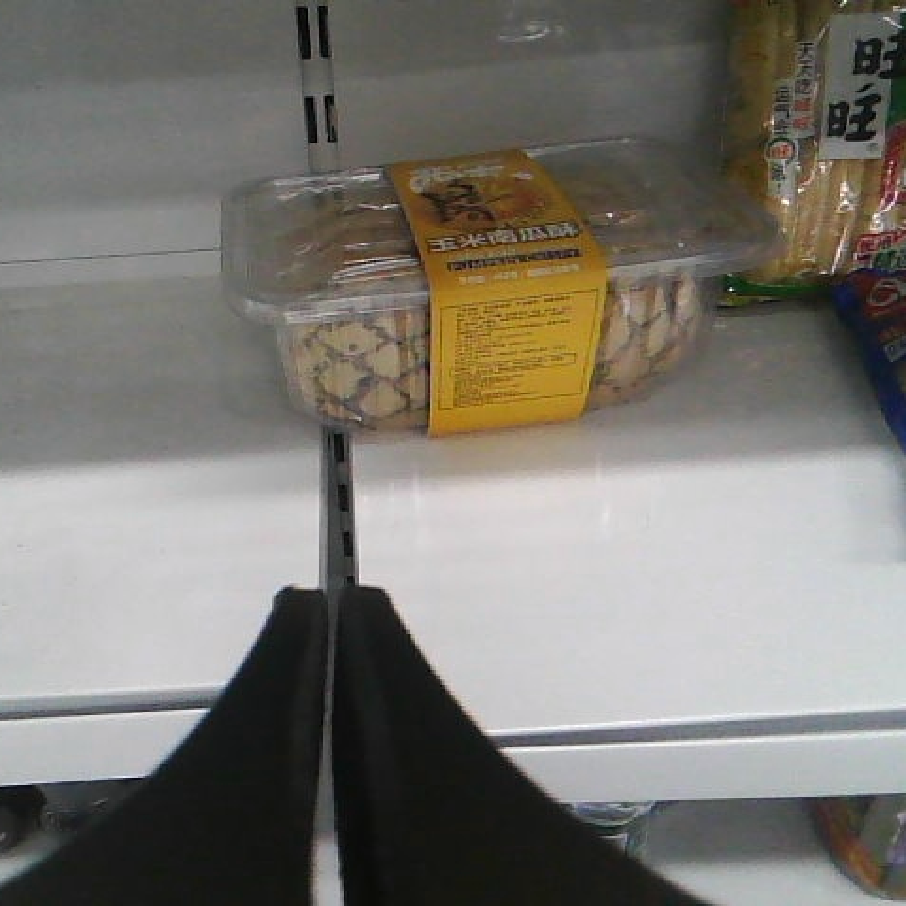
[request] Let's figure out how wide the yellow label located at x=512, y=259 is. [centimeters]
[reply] Roughly 7.2 cm
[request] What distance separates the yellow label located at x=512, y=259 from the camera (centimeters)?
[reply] Roughly 38.8 cm
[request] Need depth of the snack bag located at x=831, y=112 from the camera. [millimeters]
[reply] Roughly 470 mm
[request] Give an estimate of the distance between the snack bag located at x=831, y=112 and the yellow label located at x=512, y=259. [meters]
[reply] Roughly 0.211 m
